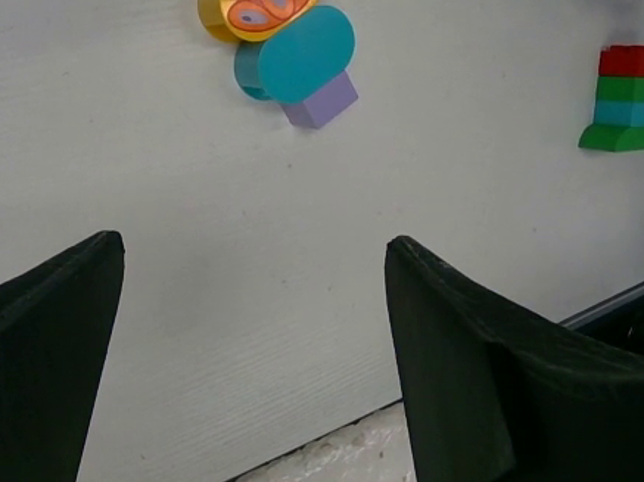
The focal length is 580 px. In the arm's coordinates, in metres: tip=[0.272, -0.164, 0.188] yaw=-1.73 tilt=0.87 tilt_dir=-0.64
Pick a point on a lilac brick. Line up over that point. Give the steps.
Lilac brick: pixel (311, 112)
Spot straight below the gripper: (103, 172)
Gap right in the image ~ 0.105 m
Gap up in the image ~ 0.030 m
Image right, in the arm's axes = (cos(yaw), sin(yaw)) = (cos(-1.73), sin(-1.73)) = (-0.159, -0.987)
Image up, in the arm's axes = (-sin(yaw), cos(yaw)) = (0.987, -0.159)
Move = gap right * image right + gap up * image up = 0.105 * (-0.159, -0.987) + 0.030 * (0.987, -0.159) = (0.013, -0.108) m
Target = tip + move = (0.272, -0.164) + (0.013, -0.108) = (0.285, -0.272) m
Distance to move = sqrt(0.013**2 + (-0.108)**2) = 0.109 m
Lined up before the move (within 0.02 m)? 0.109 >= 0.02, so no
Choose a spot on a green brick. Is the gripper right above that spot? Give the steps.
Green brick: pixel (612, 89)
Spot straight below the gripper: (103, 172)
Gap right in the image ~ 0.390 m
Gap up in the image ~ 0.047 m
Image right, in the arm's axes = (cos(yaw), sin(yaw)) = (cos(-1.73), sin(-1.73)) = (-0.159, -0.987)
Image up, in the arm's axes = (-sin(yaw), cos(yaw)) = (0.987, -0.159)
Move = gap right * image right + gap up * image up = 0.390 * (-0.159, -0.987) + 0.047 * (0.987, -0.159) = (-0.016, -0.392) m
Target = tip + move = (0.272, -0.164) + (-0.016, -0.392) = (0.256, -0.556) m
Distance to move = sqrt((-0.016)**2 + (-0.392)**2) = 0.392 m
Lined up (within 0.02 m)? 0.392 >= 0.02, so no
